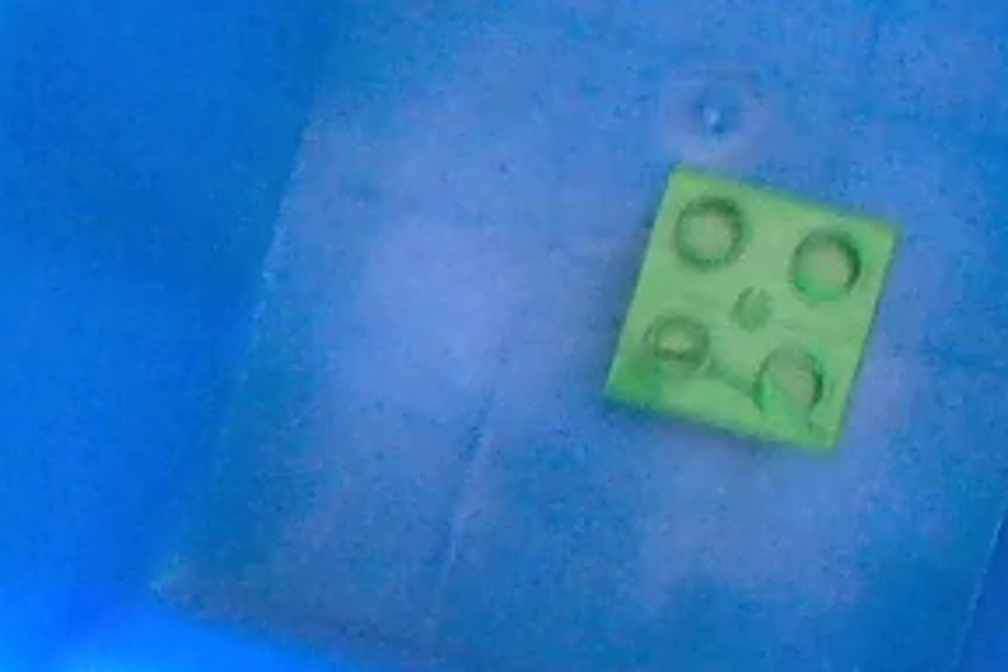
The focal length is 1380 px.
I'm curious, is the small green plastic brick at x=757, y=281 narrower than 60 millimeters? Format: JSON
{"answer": true}
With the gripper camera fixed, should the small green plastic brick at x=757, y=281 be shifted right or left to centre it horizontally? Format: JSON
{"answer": "left"}
